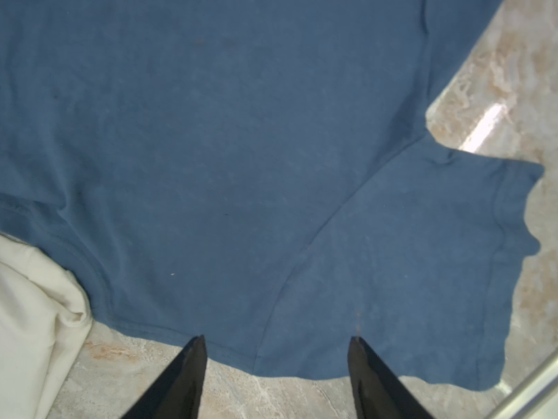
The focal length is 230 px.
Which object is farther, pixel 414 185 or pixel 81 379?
pixel 81 379

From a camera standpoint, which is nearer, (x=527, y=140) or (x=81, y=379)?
(x=527, y=140)

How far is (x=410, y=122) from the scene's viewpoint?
16.3cm

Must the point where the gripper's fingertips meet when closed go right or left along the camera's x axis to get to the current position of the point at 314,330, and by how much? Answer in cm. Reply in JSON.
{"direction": "right", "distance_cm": 3.0}

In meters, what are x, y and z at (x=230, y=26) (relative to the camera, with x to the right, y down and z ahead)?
(-0.035, -0.121, 0.167)

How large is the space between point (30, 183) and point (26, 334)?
4.73 inches

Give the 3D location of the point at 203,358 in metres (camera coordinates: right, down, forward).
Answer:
(-0.029, 0.053, 0.089)

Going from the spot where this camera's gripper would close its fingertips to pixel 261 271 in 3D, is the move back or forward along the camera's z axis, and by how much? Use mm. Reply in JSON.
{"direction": "forward", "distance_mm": 98}

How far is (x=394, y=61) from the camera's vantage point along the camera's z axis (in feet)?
0.520

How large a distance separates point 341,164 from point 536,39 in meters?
0.136

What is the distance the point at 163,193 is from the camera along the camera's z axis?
7.52 inches

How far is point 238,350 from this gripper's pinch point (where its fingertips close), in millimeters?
134

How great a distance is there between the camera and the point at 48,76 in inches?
7.42

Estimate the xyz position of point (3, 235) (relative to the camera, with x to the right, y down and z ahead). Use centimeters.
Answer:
(-24.7, 2.2, 20.8)

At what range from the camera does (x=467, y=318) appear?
18.0 cm

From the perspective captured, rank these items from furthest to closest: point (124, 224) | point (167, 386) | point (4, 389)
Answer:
1. point (4, 389)
2. point (124, 224)
3. point (167, 386)

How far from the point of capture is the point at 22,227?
0.664ft

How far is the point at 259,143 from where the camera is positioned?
0.581ft

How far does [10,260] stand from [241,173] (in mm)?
223

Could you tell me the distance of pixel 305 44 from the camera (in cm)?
16.3

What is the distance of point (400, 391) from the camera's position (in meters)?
0.064

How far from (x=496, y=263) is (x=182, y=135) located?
251 mm

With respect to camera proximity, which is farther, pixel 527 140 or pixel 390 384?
pixel 527 140

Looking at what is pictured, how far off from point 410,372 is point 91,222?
0.290 metres

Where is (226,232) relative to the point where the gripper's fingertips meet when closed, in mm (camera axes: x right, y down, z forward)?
(-43, -35, 96)

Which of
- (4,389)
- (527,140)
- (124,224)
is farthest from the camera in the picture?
(4,389)

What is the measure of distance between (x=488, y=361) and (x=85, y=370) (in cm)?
36.3
